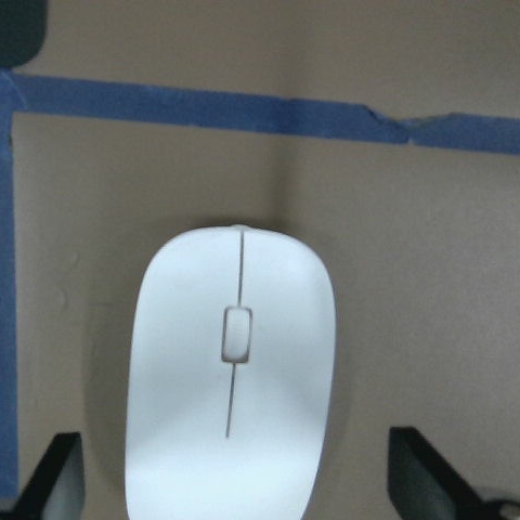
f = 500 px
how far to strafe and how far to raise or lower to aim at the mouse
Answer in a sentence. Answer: Centering the claw on the mouse means moving it 0.1 inches to the left and 1.0 inches up.
